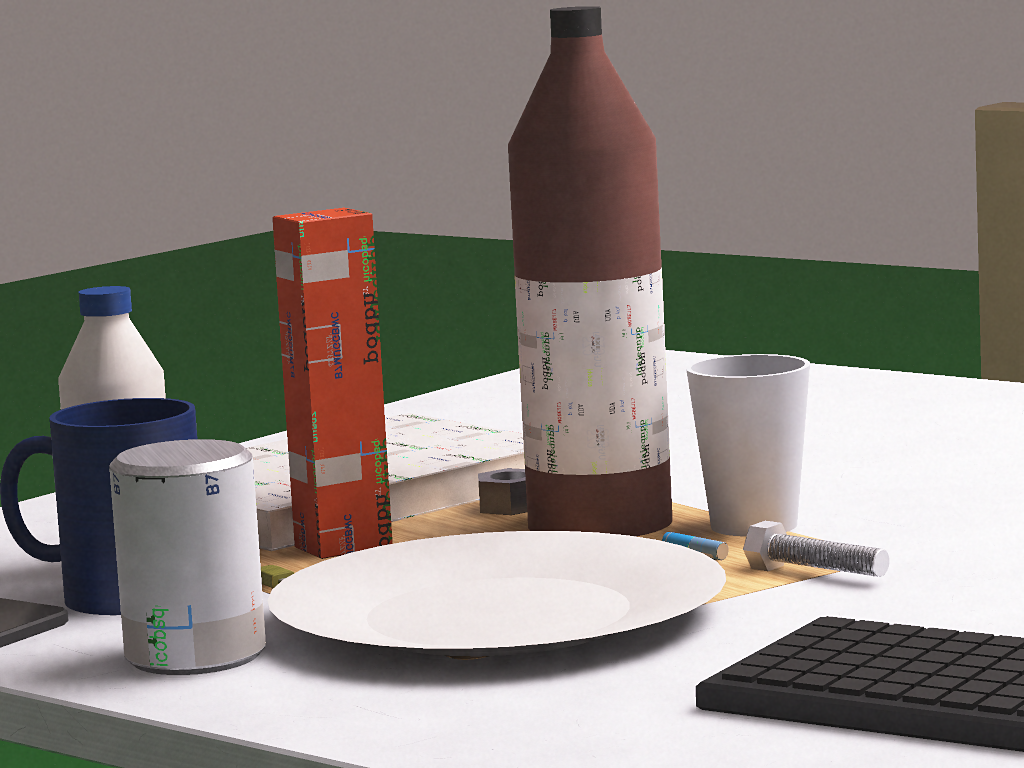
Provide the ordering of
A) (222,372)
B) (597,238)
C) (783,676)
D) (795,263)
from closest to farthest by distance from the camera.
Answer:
(783,676), (597,238), (222,372), (795,263)

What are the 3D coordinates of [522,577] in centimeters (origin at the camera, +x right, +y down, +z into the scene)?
(0.6, 10.9, 171.4)

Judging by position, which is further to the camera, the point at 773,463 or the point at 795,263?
the point at 795,263

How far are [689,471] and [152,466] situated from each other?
1.717 feet

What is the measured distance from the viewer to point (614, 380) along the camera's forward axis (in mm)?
1792

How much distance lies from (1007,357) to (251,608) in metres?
2.883

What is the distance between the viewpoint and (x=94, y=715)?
1.520m

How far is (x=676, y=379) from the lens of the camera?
7.539 ft

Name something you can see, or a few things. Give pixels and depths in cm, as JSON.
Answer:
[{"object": "plug", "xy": [274, 575], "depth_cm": 173.3}, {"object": "bolt", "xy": [783, 549], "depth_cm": 170.5}]

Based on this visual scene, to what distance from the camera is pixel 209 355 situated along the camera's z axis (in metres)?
6.200

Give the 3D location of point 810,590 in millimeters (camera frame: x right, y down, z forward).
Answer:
(163, 113, 1671)

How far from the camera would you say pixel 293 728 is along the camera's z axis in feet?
4.819

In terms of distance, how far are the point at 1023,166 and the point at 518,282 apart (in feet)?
8.418

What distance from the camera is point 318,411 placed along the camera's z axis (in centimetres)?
178.4

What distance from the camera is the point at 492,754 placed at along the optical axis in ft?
4.632

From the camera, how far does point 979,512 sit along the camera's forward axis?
1829 millimetres

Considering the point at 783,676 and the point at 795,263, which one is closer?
the point at 783,676
